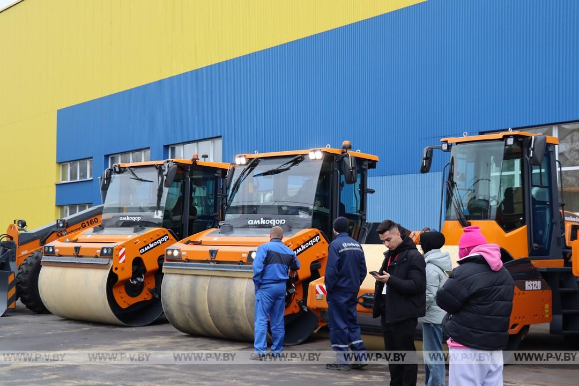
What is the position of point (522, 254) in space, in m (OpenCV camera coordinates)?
(3.03, 0.81, 9.12)

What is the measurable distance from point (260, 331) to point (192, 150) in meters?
14.8

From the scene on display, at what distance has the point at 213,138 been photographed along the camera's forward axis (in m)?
22.3

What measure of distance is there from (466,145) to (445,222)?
1113 mm

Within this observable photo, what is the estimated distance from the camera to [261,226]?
10562 millimetres

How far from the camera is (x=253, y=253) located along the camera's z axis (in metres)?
9.62

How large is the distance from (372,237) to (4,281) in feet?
23.7

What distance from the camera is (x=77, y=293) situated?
11.8 metres

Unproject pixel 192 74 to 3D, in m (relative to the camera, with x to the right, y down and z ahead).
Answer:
(-3.19, -3.90, 23.12)

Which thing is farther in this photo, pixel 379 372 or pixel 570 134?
pixel 570 134

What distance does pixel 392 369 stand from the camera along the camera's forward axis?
6.34 metres

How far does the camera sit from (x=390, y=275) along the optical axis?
627 centimetres

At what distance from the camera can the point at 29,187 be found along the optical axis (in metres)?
31.2

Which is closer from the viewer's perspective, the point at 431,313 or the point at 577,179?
the point at 431,313

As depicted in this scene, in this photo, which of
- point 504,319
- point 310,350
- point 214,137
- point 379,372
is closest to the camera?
point 504,319

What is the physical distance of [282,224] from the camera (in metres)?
10.4

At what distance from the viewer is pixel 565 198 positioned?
47.1 feet

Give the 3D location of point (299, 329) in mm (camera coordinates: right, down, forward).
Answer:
(143, 1968, 10102)

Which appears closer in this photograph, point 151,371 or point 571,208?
point 151,371

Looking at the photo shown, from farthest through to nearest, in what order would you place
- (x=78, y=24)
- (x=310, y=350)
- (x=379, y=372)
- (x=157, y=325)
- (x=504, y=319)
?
(x=78, y=24), (x=157, y=325), (x=310, y=350), (x=379, y=372), (x=504, y=319)

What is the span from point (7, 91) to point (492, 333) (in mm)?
32205

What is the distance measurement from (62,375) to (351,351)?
10.7 feet

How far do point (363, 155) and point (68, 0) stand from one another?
71.8ft
